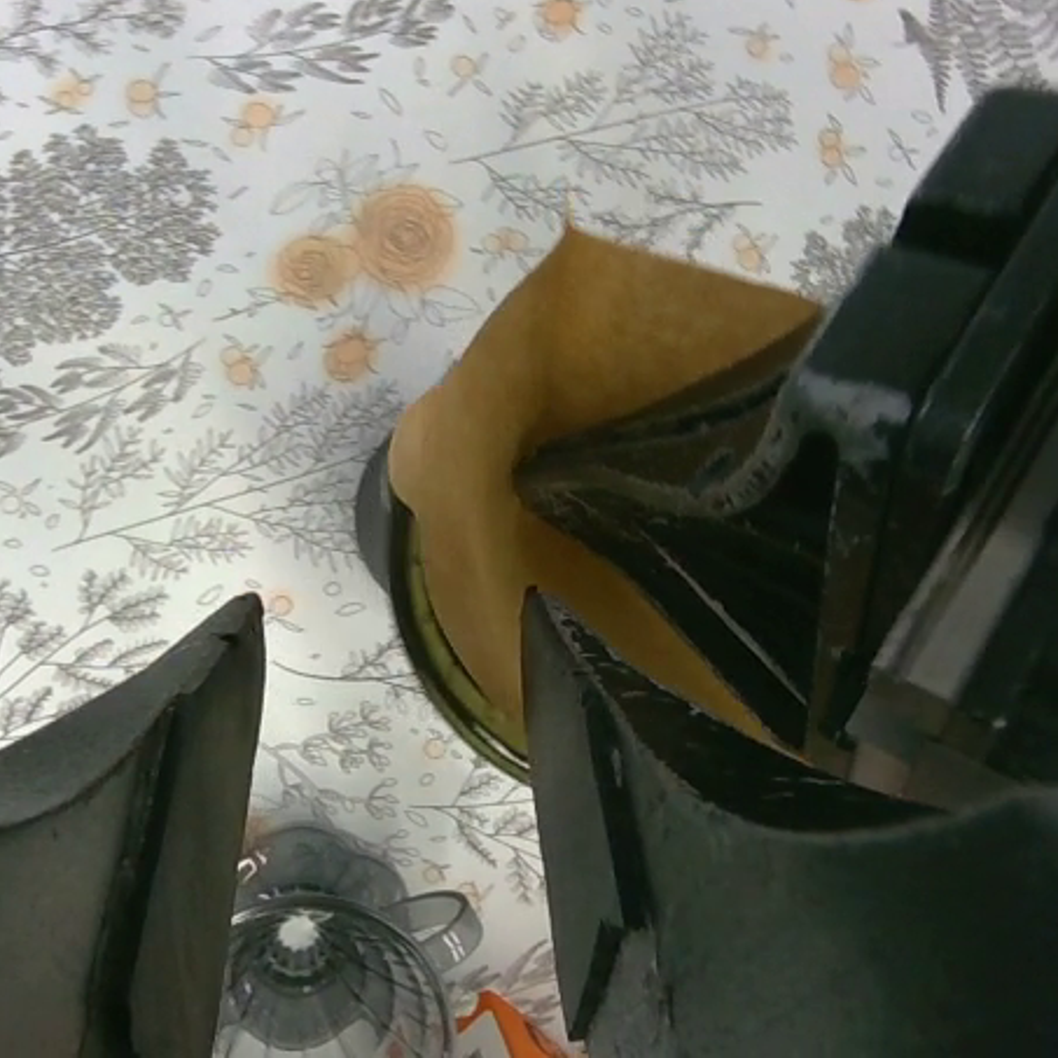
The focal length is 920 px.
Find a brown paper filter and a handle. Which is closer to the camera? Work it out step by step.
Brown paper filter: at (613, 332), depth ≈ 16.3 cm
Handle: at (442, 919), depth ≈ 39.3 cm
Compare the depths: 16.3 < 39.3
Closer: brown paper filter
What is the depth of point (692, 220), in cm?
40.0
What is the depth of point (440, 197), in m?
0.387
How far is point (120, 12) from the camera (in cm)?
37.0
